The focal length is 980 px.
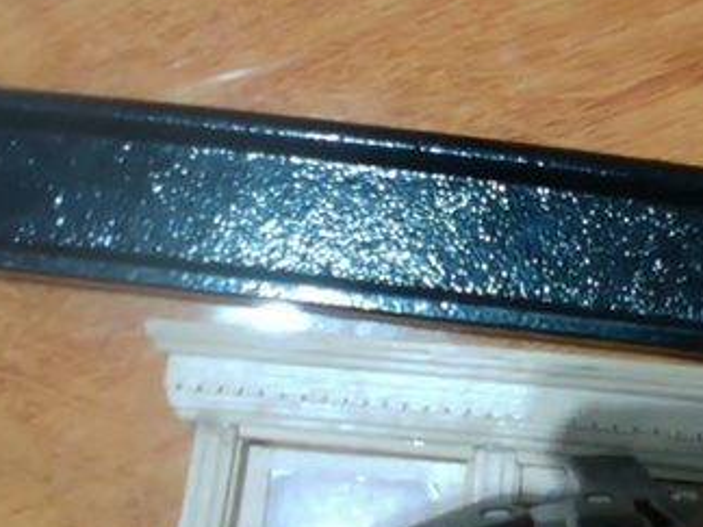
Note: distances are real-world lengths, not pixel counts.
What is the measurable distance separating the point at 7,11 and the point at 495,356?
15.5 cm

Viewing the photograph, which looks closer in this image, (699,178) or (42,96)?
(699,178)

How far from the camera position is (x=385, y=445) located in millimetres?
222

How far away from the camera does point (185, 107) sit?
24.1cm

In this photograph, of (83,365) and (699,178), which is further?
(83,365)

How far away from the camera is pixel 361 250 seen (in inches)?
9.16

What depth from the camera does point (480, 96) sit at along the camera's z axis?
247mm

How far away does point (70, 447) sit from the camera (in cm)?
24.9

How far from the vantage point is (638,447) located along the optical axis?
0.685ft

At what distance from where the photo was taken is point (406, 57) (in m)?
0.25

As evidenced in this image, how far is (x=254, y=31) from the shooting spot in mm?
255

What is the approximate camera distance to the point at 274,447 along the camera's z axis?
23.0cm

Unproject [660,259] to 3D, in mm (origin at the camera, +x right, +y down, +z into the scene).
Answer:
(72, -1, 224)

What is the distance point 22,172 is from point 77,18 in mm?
44

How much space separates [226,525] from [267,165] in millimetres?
83

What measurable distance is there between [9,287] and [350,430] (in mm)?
96

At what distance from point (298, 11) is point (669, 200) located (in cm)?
10.5

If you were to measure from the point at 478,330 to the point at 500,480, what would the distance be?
0.04 m

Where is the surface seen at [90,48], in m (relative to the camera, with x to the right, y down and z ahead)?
(-0.066, -0.055, 0.258)

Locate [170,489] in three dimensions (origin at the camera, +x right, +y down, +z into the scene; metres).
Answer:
(-0.044, 0.055, 0.246)
